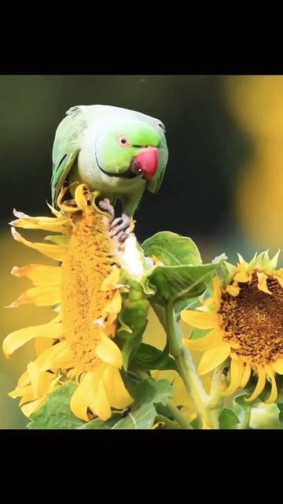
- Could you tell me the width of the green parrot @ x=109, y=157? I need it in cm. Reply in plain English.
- Around 12.0 cm, I'd say.
